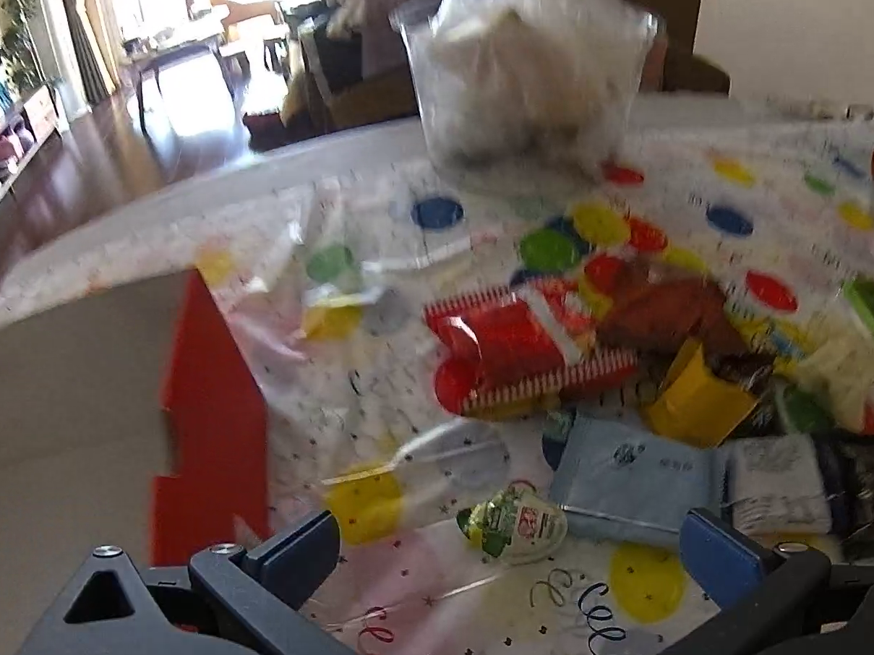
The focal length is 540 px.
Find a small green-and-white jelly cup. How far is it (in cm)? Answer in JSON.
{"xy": [512, 524], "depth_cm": 24.5}
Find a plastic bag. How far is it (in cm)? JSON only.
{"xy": [524, 70], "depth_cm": 34.8}
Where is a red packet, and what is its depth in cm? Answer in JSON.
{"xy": [517, 352], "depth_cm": 28.1}
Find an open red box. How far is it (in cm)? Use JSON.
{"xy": [205, 409], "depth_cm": 20.4}
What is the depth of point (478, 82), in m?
0.386
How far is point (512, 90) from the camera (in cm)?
38.0
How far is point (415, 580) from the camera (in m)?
0.239
